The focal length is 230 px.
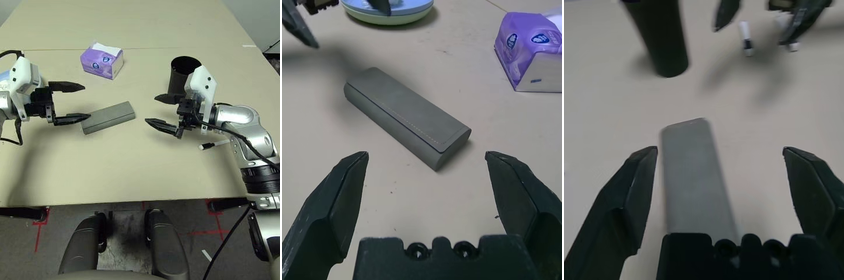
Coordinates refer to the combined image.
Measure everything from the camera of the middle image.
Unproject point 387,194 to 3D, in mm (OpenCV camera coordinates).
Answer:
(-32, 49, 207)

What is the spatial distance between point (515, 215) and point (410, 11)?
16.16 inches

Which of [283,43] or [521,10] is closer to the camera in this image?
[283,43]

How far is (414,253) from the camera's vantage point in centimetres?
6.1

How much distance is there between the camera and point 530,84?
1.081 ft

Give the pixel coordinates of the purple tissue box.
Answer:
(546, 52)

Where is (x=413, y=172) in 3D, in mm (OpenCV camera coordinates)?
(-9, 32, 226)

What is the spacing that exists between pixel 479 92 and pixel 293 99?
0.799ft

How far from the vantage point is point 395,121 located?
0.245 metres

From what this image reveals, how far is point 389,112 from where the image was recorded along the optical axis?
0.248m

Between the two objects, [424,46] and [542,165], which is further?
[424,46]

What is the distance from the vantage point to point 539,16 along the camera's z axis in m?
0.354

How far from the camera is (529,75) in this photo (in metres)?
0.317

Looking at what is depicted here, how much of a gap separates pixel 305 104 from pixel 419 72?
0.542 ft

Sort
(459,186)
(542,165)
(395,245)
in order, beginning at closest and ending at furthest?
1. (395,245)
2. (459,186)
3. (542,165)

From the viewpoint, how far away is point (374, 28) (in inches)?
16.36

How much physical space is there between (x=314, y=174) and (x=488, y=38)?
0.387 meters

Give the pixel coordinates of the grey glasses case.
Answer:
(407, 116)

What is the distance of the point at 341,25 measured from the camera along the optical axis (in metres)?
0.410
